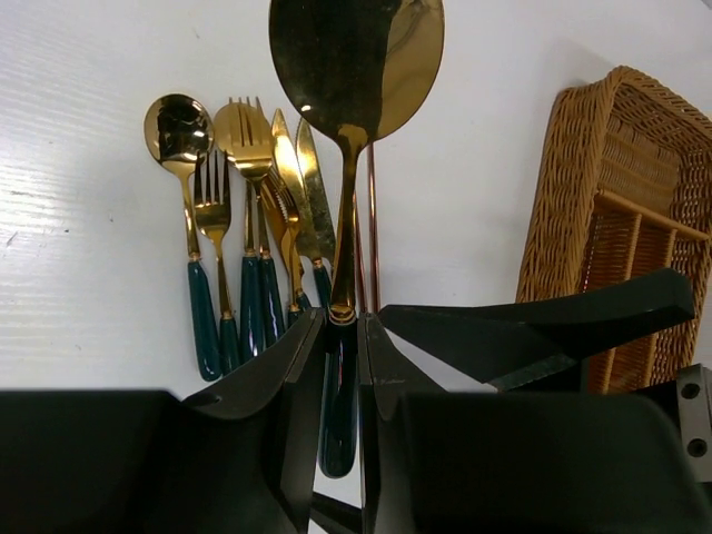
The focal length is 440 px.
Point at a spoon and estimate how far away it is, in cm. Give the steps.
Pixel: (176, 122)
Endpoints: (175, 95), (203, 377)
Apparent size = sqrt((203 - 175)^2 + (377 - 95)^2) = 283 px
True size: about 17.9 cm
Depth = focal length * true size / apparent size = 440 * 17.9 / 283 = 27.8 cm
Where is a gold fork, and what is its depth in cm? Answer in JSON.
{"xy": [214, 211], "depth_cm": 28.6}
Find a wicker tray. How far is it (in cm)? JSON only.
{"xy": [621, 211], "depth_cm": 46.3}
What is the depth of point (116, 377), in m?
0.271
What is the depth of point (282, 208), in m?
0.309
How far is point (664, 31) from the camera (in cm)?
54.0
